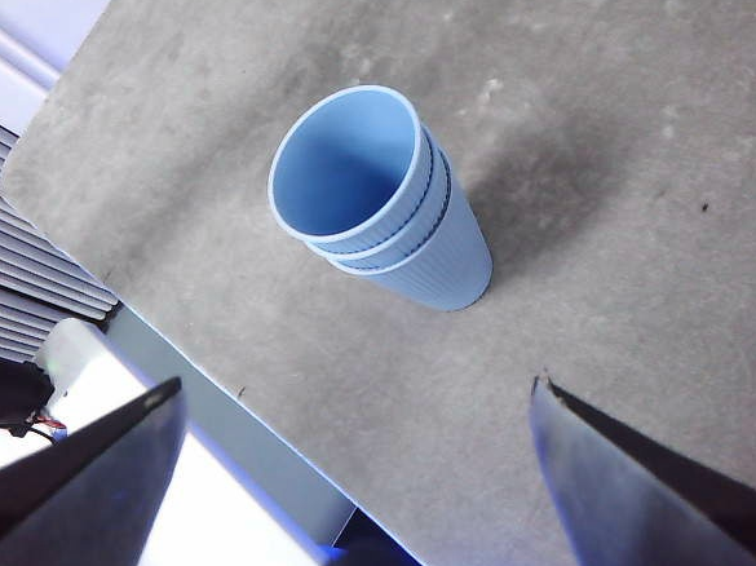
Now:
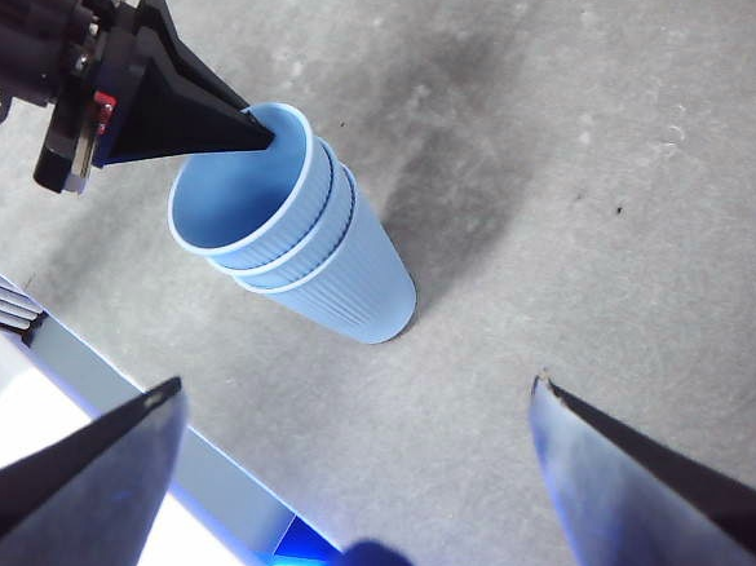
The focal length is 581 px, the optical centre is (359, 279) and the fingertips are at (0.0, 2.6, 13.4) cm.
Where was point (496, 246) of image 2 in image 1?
[570, 244]
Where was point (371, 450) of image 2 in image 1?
[436, 449]
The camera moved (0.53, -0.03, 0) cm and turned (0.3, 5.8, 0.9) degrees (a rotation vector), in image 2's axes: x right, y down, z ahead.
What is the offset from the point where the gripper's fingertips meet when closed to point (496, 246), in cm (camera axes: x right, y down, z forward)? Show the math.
Match in image 1: (570, 244)
Lens distortion: small
Corrected for the turn = (570, 244) rotated by (-0.3, -5.8, -0.9) degrees = (505, 245)
Parallax in x = 505 − 496 = 9 px, too small to triangulate
Depth by eye ≈ 36.7 cm
Right of the camera = (x − centre x) × depth ÷ focal length = (496 − 359) × 36.7 ÷ 581 = 8.7 cm
Down from the camera = (y − centre y) × depth ÷ focal length = (246 − 279) × 36.7 ÷ 581 = -2.1 cm
From the fingertips = (right, down, depth) − fingertips = (8.7, -2.1, 36.7) − (0.0, 2.6, 13.4) = (8.7, -4.7, 23.3) cm
Between the fingers? no
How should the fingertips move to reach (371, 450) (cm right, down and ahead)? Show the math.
Match in image 1: (436, 449)
Lens distortion: small
Corrected for the turn = (436, 449) rotated by (-0.3, -5.8, -0.9) degrees = (379, 450)
Parallax in x = 379 − 371 = 8 px, too small to triangulate
Depth by eye ≈ 35.6 cm
Right of the camera = (x − centre x) × depth ÷ focal length = (371 − 359) × 35.6 ÷ 581 = 0.7 cm
Down from the camera = (y − centre y) × depth ÷ focal length = (450 − 279) × 35.6 ÷ 581 = 10.5 cm
From the fingertips = (right, down, depth) − fingertips = (0.7, 10.5, 35.6) − (0.0, 2.6, 13.4) = (0.7, 7.9, 22.2) cm
Between the fingers? no
